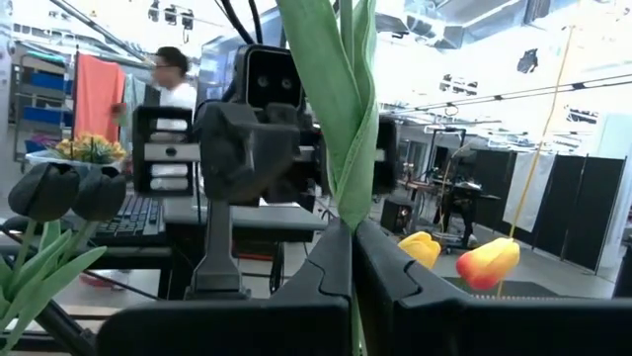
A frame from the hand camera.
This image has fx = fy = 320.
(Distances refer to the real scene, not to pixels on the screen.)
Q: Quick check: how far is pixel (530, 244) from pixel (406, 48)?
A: 3.88 m
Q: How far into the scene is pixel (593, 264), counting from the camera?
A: 4.50 m
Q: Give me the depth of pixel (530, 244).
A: 5.37 m
